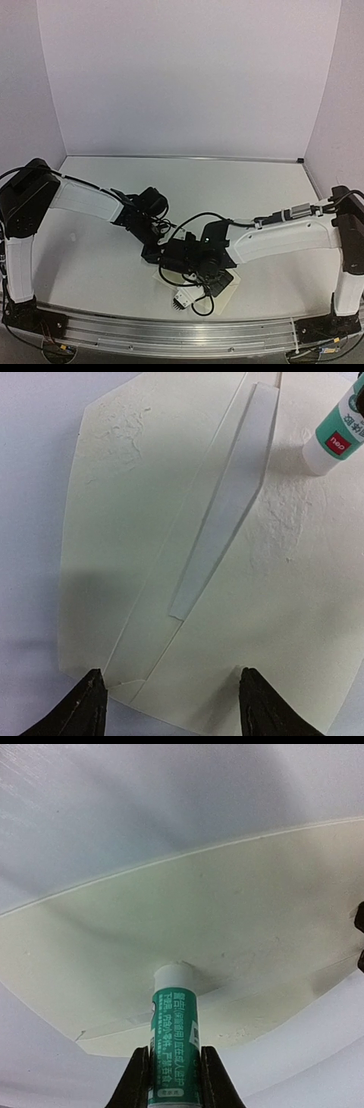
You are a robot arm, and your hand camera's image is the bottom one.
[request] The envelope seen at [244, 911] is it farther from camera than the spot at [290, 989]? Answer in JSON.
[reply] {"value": false}
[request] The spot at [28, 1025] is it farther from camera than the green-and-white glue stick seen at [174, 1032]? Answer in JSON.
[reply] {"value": true}
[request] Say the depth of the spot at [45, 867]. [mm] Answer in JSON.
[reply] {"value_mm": 76}
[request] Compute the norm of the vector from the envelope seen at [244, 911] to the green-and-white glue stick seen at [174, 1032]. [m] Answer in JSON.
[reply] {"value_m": 0.056}
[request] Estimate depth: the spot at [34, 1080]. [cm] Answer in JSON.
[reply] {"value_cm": 21.5}
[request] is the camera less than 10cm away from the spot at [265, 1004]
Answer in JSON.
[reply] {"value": false}
